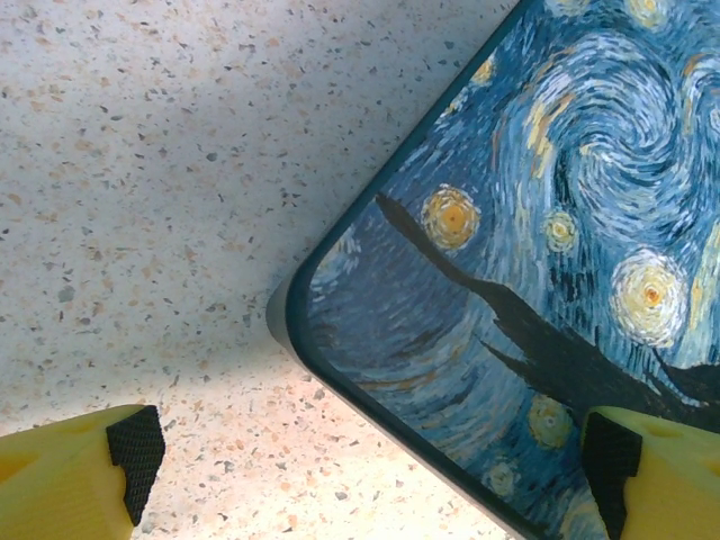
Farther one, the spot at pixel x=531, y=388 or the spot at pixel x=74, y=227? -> the spot at pixel x=74, y=227
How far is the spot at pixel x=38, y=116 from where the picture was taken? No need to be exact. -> 5 in
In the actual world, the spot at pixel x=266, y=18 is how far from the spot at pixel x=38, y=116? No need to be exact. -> 3 in
